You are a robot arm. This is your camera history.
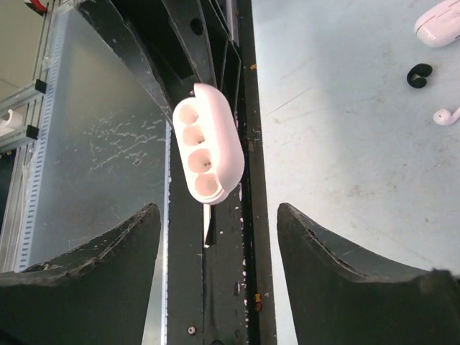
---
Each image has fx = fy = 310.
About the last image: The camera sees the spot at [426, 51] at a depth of 35.6 centimeters.
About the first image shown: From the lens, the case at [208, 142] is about 16.8 centimeters away.
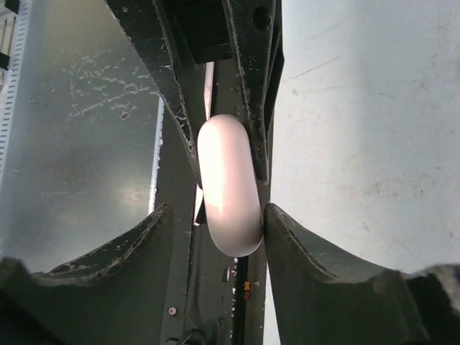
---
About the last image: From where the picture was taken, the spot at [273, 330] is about 32.6 centimeters away.
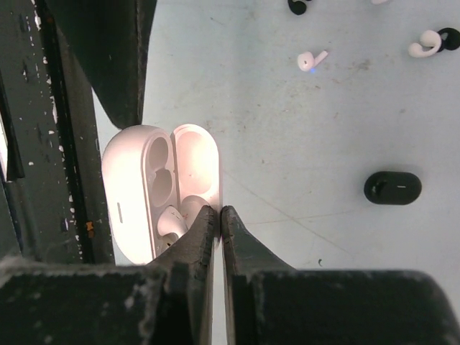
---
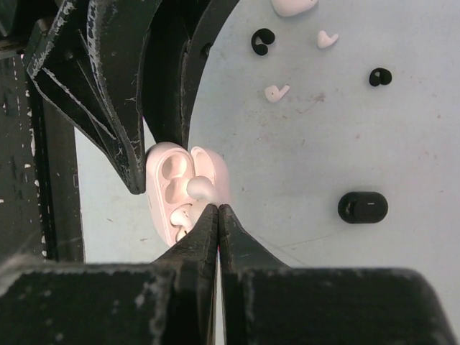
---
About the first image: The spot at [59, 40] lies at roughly 76.8 centimeters from the camera.
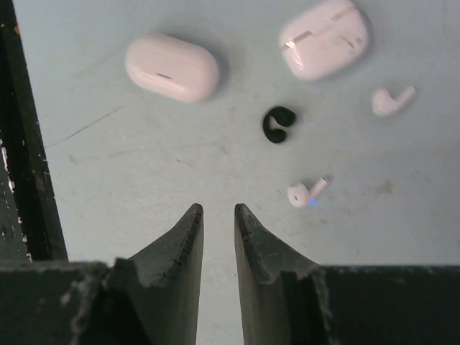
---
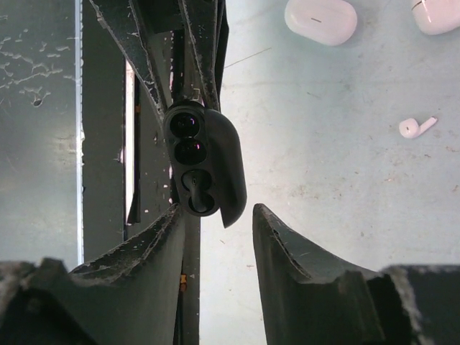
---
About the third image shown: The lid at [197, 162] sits 13.2 centimeters from the camera.
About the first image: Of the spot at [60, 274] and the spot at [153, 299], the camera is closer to the spot at [60, 274].
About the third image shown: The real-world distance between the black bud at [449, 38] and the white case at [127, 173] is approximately 35.2 centimeters.
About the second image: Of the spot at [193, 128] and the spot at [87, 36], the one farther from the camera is the spot at [87, 36].
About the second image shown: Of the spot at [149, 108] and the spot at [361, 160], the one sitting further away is the spot at [149, 108].
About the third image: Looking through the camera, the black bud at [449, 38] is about 31.4 centimeters away.
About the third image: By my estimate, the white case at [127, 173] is 11.5 centimeters from the camera.
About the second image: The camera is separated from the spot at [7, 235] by 50.9 centimeters.
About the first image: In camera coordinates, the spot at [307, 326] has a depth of 10.0 centimeters.
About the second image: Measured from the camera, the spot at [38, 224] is 48.3 centimeters away.
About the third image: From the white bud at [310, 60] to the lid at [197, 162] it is 21.2 centimeters.
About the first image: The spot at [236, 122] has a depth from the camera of 45.1 centimeters.
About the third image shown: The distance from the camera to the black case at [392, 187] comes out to 35.0 centimeters.
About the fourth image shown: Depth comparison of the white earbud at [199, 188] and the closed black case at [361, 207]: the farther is the closed black case.
